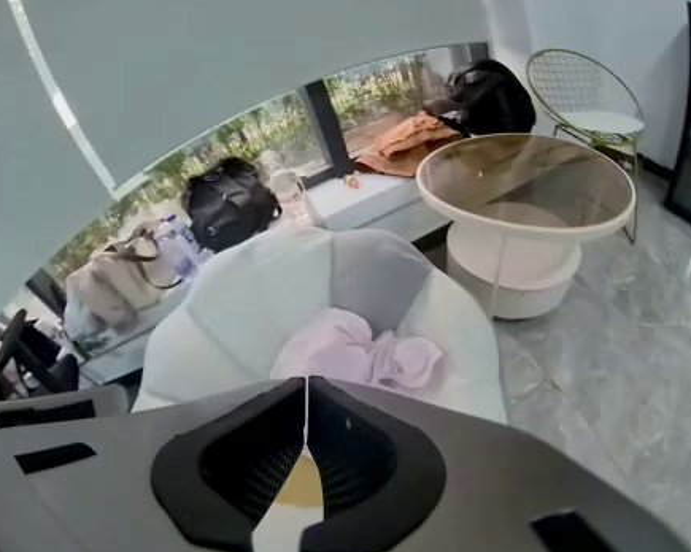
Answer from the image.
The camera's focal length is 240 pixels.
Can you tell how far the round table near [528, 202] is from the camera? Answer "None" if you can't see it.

approximately 0.867 metres

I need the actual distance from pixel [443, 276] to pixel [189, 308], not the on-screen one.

approximately 0.681 metres

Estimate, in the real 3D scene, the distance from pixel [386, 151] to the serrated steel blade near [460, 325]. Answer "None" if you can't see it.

None

